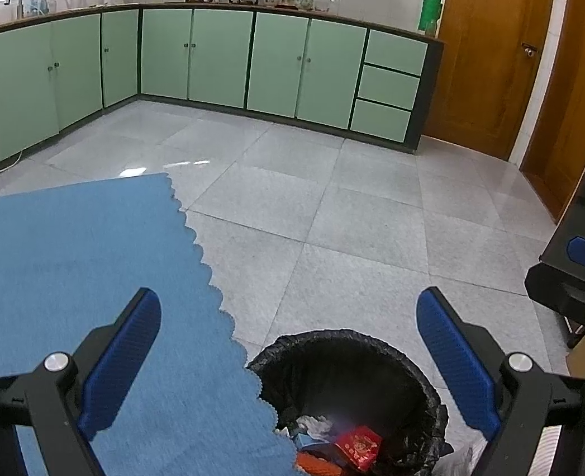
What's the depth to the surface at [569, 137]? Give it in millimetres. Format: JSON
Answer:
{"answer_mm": 1665}
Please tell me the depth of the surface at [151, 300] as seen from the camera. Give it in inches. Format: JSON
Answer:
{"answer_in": 3.9}
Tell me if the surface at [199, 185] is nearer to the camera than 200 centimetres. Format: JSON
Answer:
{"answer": true}
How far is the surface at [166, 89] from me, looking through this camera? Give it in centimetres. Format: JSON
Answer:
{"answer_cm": 221.1}
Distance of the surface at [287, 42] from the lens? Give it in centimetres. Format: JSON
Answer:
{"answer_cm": 183.1}
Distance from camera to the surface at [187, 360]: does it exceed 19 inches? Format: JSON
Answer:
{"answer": false}
